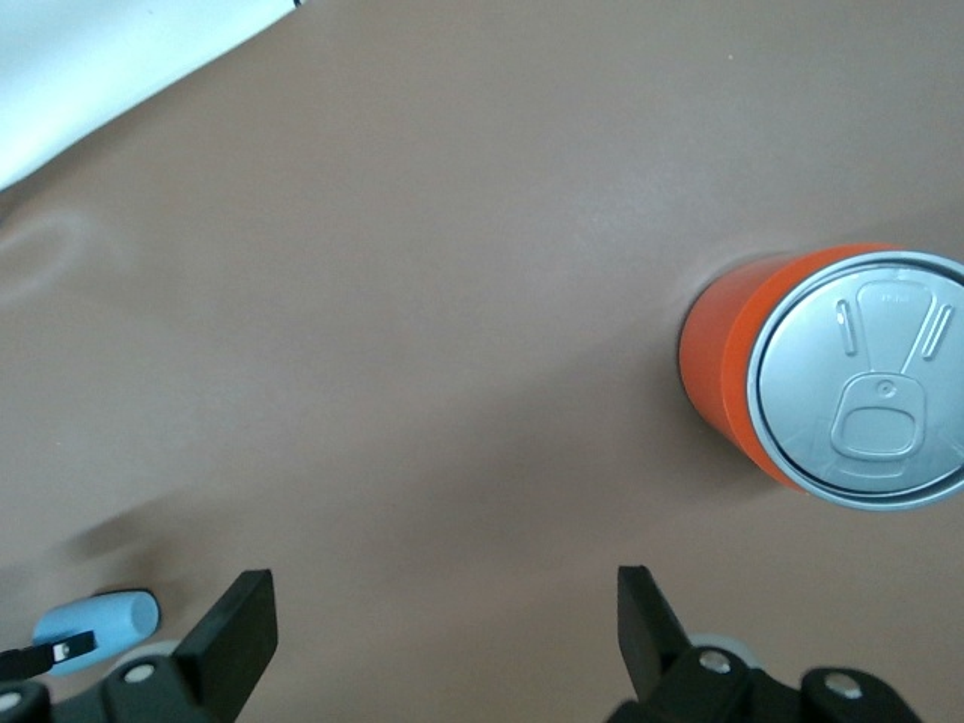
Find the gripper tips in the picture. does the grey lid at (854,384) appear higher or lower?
The grey lid at (854,384) is higher in the picture.
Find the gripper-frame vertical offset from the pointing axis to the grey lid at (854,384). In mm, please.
The gripper's vertical error to the grey lid at (854,384), expressed in its own frame, is 23mm up.
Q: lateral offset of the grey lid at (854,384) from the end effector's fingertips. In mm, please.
247mm right to line up with the grey lid at (854,384).
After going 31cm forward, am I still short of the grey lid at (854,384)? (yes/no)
No
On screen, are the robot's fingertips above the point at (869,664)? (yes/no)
Yes.
